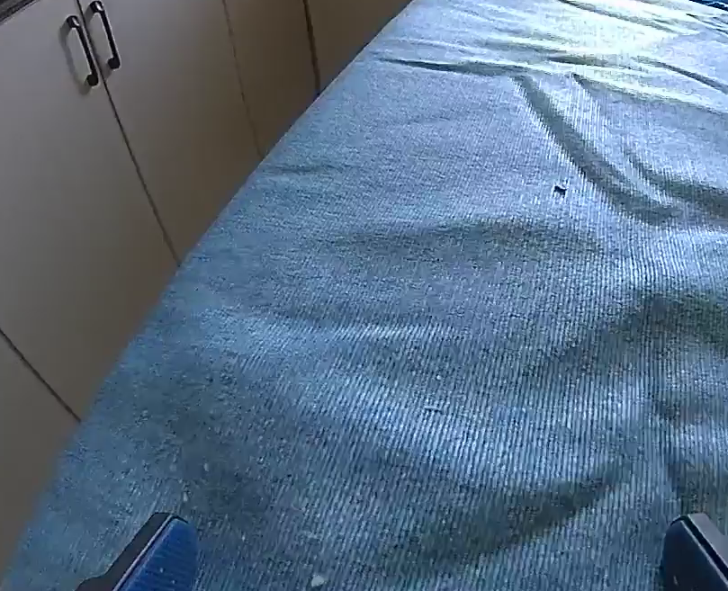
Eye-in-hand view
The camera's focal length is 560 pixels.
the table at (526, 299) observed depth: 6 inches
pixel (343, 163) depth value: 8 inches
pixel (419, 15) behind pixel (270, 230) (depth): 5 inches
closest to lens, pixel (48, 327) or pixel (456, 23): Pixel (456, 23)
pixel (583, 217) depth estimate: 7 inches
Euclidean distance the table at (526, 299) to pixel (419, 15): 10 inches
pixel (337, 177) z-depth: 8 inches
d(pixel (48, 327), pixel (343, 163)): 31 inches
